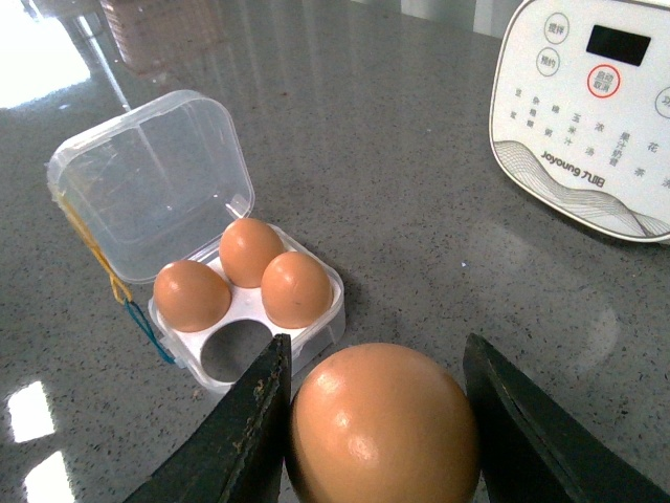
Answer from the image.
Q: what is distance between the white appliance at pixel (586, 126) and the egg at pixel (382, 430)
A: 0.246 m
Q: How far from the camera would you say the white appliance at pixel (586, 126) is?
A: 0.247 m
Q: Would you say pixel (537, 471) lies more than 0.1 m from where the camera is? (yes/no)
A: No
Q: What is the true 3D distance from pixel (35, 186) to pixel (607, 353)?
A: 0.547 m
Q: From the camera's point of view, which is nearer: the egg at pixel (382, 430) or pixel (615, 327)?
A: The egg at pixel (382, 430)
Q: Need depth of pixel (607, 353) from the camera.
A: 0.239 m
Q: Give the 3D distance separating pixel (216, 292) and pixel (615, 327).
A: 0.242 m
